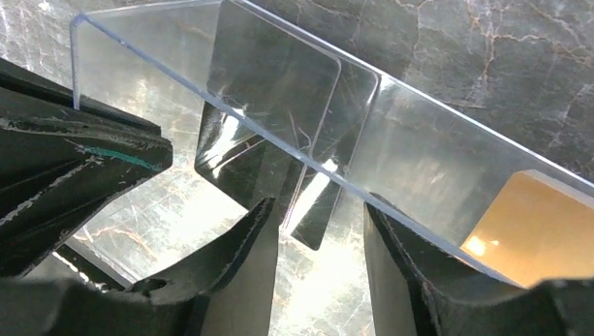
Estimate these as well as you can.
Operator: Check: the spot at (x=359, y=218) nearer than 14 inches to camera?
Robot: Yes
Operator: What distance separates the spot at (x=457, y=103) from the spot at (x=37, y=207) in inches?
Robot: Roughly 5.5 inches
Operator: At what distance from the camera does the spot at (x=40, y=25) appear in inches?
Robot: Roughly 8.5 inches
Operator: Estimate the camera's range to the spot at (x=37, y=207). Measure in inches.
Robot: Roughly 5.2 inches
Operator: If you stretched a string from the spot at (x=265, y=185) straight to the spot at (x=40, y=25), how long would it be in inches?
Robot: Roughly 5.5 inches
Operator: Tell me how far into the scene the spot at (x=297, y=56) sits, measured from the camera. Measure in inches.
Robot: Roughly 6.2 inches
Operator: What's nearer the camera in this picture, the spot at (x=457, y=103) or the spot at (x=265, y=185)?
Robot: The spot at (x=457, y=103)
